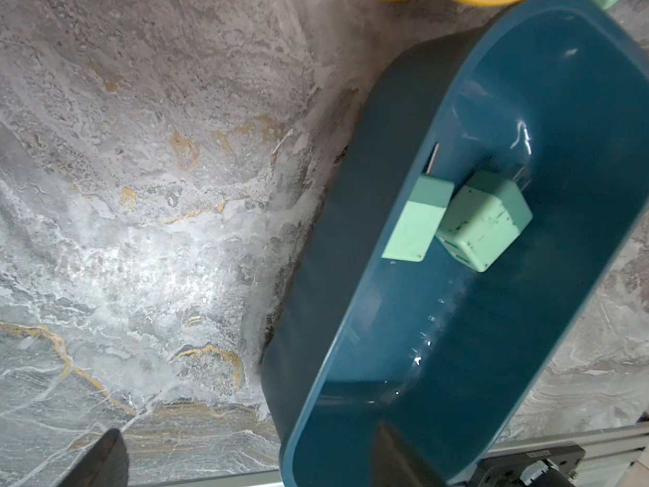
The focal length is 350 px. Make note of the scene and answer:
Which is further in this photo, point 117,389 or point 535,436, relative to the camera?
point 535,436

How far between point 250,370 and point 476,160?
0.188m

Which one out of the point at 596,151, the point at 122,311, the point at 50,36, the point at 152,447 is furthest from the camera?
the point at 596,151

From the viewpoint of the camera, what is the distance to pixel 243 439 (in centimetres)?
24.1

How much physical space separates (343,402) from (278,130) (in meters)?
0.187

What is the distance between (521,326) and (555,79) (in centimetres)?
13.6

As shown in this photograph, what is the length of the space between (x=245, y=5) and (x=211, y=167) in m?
0.067

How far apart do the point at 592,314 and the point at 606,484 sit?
0.405 m

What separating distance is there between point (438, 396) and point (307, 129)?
207mm

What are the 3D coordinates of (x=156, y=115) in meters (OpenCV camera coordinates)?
(-0.074, -0.052, 0.141)

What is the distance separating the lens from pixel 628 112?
0.208m

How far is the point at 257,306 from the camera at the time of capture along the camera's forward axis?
0.205m

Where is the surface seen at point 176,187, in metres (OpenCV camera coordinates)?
(-0.071, -0.025, 0.156)

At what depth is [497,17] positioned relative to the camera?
5.21 inches

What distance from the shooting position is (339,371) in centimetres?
25.8

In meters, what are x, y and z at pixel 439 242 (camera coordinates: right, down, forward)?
(0.073, -0.001, 0.258)

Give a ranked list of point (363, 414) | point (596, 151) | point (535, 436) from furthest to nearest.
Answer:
1. point (535, 436)
2. point (363, 414)
3. point (596, 151)

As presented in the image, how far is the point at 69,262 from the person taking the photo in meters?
0.143

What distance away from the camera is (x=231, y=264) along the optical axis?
0.611 ft

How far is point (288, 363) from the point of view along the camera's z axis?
185 millimetres

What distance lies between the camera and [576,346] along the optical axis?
420mm

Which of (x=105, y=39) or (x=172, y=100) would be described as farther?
(x=172, y=100)

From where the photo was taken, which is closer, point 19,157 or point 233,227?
point 19,157
